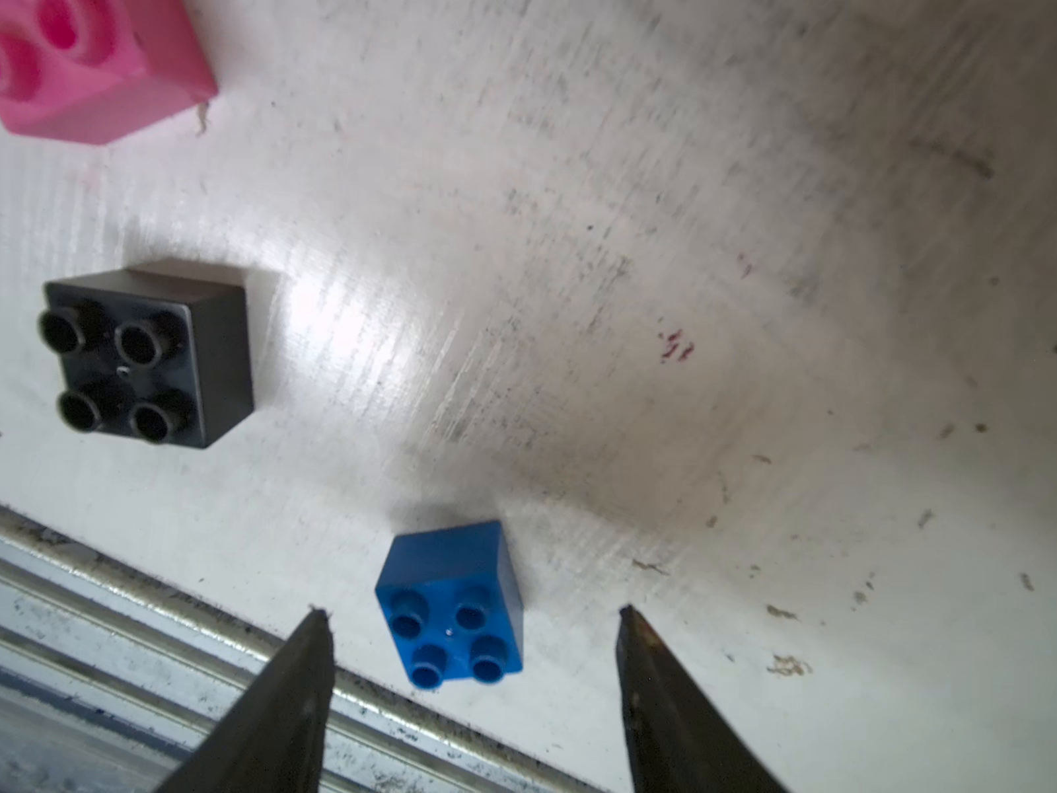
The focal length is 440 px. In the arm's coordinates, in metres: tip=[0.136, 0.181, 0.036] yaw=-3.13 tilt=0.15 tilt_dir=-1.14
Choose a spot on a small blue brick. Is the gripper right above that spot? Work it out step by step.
Small blue brick: at (452, 604)
Where the gripper would land: (482, 592)
Error right in the image ≈ -0.007 m
Error up in the image ≈ -0.004 m
Image right, in the arm's axes = (cos(yaw), sin(yaw)) = (cos(-3.13), sin(-3.13)) = (-1.000, -0.012)
Image up, in the arm's axes = (-sin(yaw), cos(yaw)) = (0.012, -1.000)
Move = error right × image right + error up × image up = -0.007 × (-1.000, -0.012) + (-0.004) × (0.012, -1.000) = (0.007, 0.004) m
Target = tip + move = (0.136, 0.181) + (0.007, 0.004) = (0.143, 0.185) m
Length of the move = √(0.007² + 0.004²) = 0.008 m
Lined up (within 0.02 m)? 0.008 < 0.02, so yes
